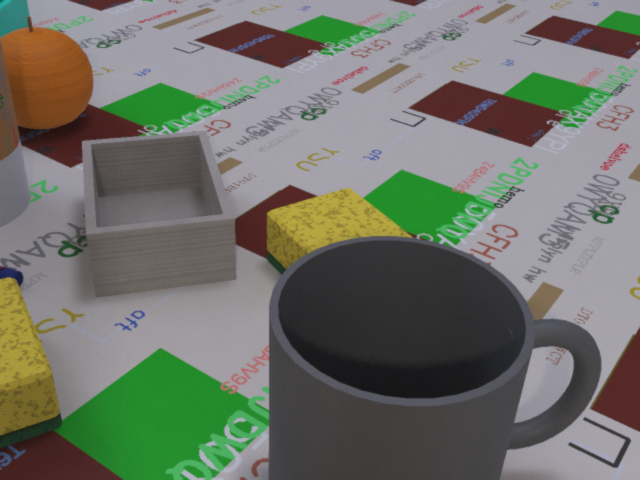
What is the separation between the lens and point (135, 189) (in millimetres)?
489

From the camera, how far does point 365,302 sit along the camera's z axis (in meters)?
0.316

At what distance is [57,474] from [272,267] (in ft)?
0.541

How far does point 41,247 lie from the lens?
444mm

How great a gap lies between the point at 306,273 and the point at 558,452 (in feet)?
0.457

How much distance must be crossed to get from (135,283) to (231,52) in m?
0.350

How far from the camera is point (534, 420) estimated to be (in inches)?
12.24

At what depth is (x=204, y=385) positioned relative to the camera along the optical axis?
0.359m

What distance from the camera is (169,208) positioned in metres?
0.477

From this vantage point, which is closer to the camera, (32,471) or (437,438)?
(437,438)

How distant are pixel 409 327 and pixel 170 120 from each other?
0.325 m

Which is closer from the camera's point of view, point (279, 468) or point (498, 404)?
point (498, 404)

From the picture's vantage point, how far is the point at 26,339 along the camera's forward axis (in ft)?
1.089

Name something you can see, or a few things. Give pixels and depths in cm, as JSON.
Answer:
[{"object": "tray", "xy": [152, 195], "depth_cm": 48.9}]

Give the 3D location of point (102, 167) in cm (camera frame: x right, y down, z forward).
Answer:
(-13.1, -4.4, 47.5)

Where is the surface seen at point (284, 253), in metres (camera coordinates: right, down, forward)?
(-0.019, 0.007, 0.419)

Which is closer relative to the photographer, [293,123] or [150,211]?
[150,211]

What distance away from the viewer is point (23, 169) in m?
0.470
